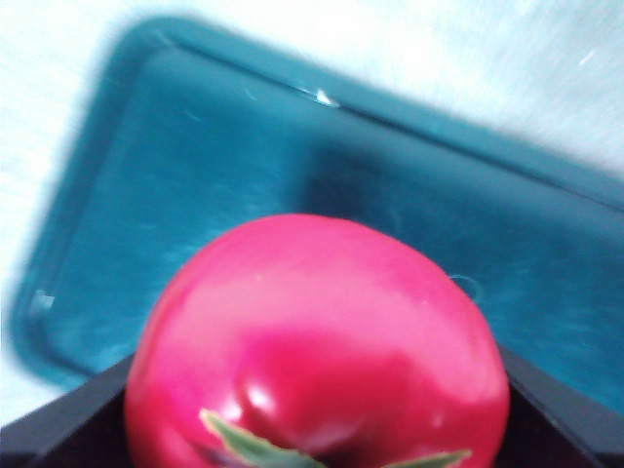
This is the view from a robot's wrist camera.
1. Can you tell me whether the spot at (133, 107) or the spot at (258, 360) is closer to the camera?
Of the spot at (133, 107) and the spot at (258, 360), nearest the camera position is the spot at (258, 360).
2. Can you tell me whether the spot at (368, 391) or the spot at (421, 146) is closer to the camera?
Of the spot at (368, 391) and the spot at (421, 146), nearest the camera position is the spot at (368, 391).
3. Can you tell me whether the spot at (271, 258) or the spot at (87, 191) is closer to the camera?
Of the spot at (271, 258) and the spot at (87, 191), nearest the camera position is the spot at (271, 258).
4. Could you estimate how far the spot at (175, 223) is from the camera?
The estimated depth of the spot at (175, 223) from the camera is 18.3 cm.
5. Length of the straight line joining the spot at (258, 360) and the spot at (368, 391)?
The actual distance between the spot at (258, 360) and the spot at (368, 391) is close to 1.7 cm.
